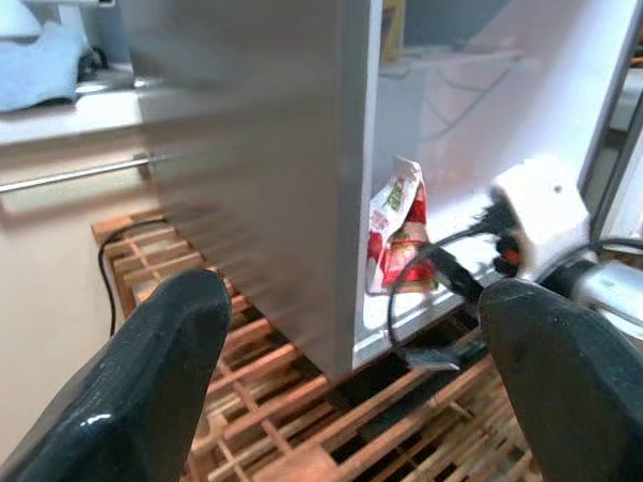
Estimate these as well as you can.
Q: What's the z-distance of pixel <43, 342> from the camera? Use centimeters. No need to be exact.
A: 64 centimeters
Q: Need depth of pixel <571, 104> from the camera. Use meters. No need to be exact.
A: 0.49 meters
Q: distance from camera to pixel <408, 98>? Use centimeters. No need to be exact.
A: 57 centimeters
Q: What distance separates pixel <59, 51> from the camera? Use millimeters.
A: 571 millimeters
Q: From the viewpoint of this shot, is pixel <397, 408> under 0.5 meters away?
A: Yes
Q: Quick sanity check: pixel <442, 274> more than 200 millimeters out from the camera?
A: Yes
